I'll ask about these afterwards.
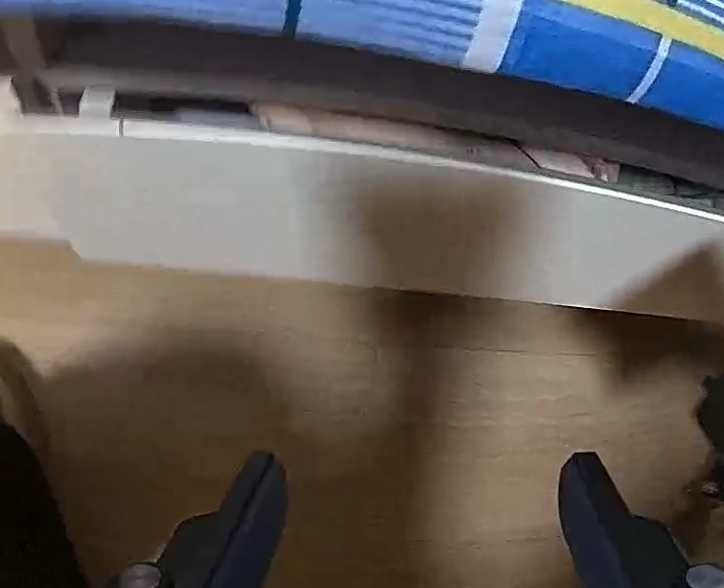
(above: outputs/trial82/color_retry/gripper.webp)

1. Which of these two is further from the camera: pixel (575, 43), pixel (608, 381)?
Pixel (608, 381)
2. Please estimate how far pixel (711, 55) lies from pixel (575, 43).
Approximately 3.1 centimeters
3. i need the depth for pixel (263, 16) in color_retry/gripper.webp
Approximately 9.9 centimeters
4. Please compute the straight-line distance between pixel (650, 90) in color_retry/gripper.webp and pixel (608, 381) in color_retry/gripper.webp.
Approximately 40.9 centimeters
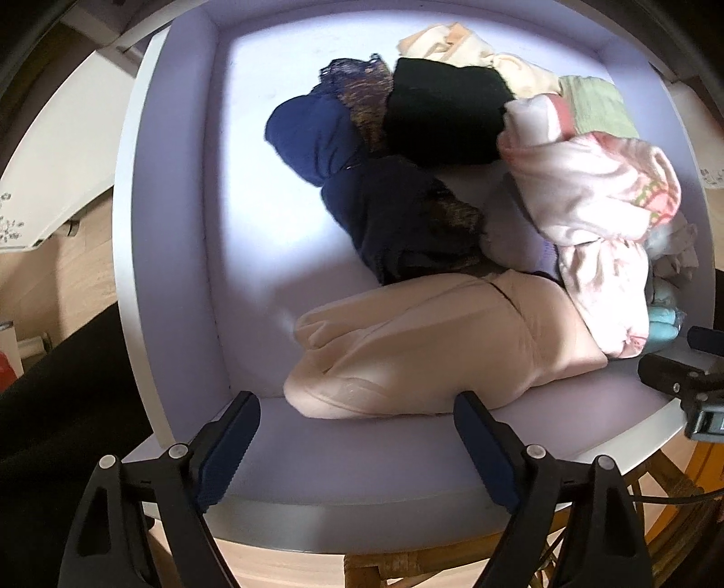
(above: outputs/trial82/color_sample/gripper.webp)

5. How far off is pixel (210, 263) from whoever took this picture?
Approximately 15.8 centimeters
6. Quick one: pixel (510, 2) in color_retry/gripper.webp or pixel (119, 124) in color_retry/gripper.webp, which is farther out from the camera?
Pixel (119, 124) in color_retry/gripper.webp
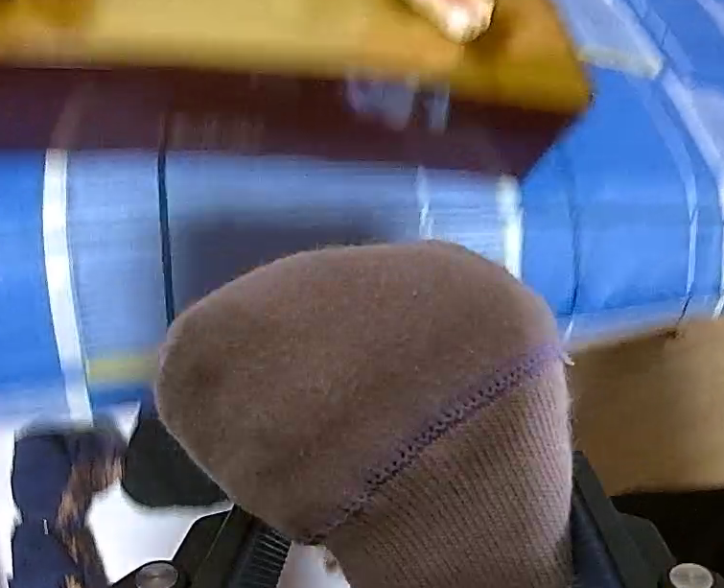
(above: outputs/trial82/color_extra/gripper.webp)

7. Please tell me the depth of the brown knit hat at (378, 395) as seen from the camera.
Approximately 8.4 centimeters
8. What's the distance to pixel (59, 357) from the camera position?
Approximately 17.6 centimeters
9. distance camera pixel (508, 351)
Approximately 8.4 centimeters
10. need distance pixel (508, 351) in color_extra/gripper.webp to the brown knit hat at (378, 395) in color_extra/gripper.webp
Approximately 2.0 centimeters
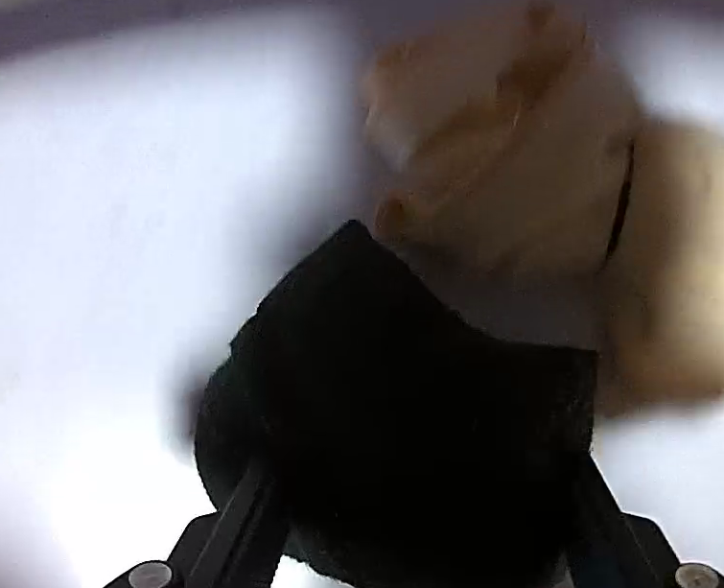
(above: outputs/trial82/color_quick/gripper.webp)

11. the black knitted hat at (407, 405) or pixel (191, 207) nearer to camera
The black knitted hat at (407, 405)
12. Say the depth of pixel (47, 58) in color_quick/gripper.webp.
Approximately 16.6 centimeters
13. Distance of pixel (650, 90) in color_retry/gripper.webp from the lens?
Approximately 10.7 centimeters
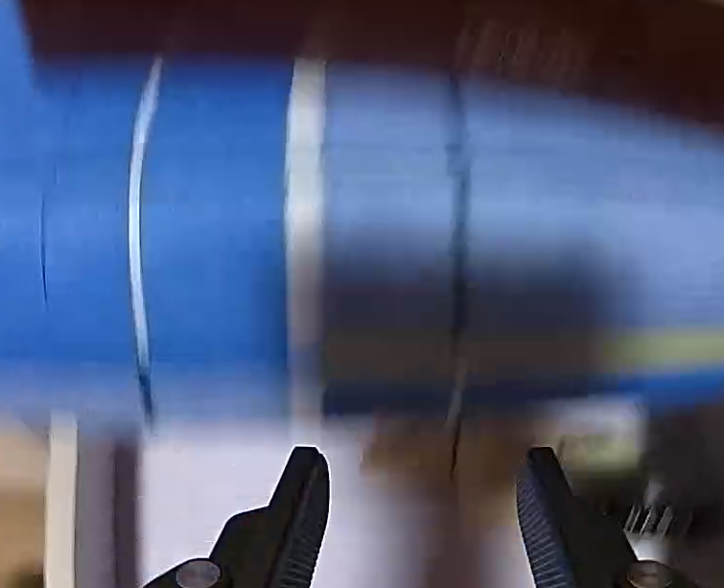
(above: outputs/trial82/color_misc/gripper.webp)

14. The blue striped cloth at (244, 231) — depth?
Approximately 13.5 centimeters
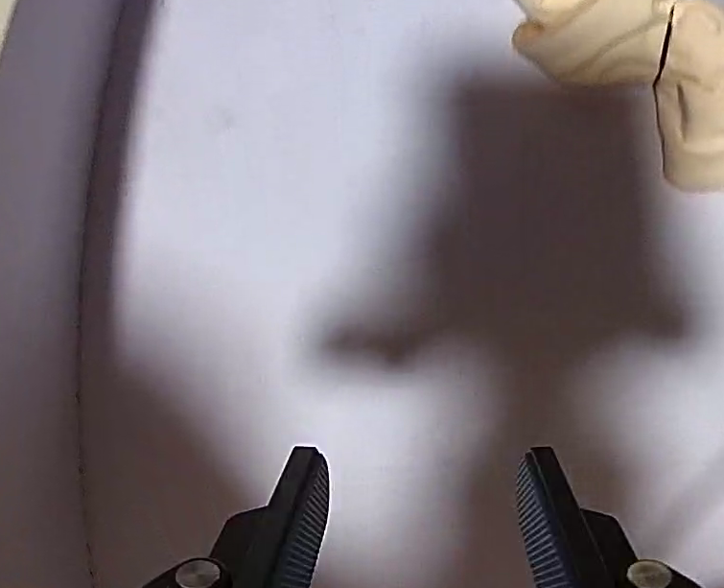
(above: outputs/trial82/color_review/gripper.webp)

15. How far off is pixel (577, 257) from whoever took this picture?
Approximately 20.4 centimeters
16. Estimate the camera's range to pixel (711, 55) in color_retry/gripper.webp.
Approximately 9.9 centimeters
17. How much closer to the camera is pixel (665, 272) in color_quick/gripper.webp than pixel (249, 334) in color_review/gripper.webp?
6.8 centimeters
